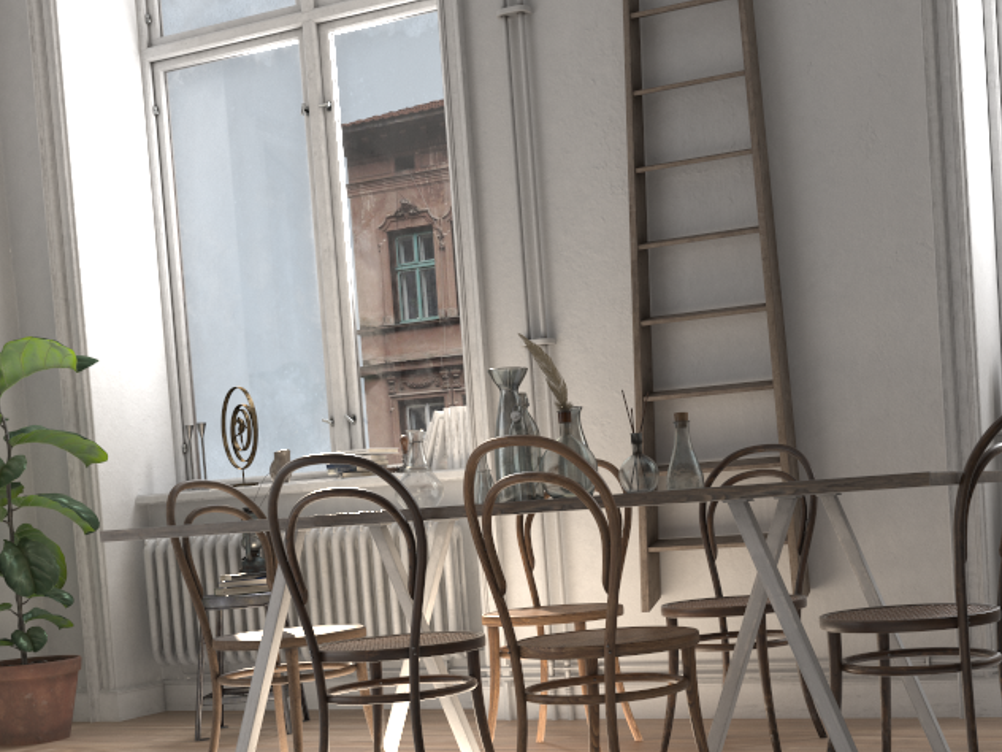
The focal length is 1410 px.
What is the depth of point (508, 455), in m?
3.951
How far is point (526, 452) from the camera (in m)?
3.828
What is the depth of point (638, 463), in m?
3.680
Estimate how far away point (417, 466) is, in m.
3.790
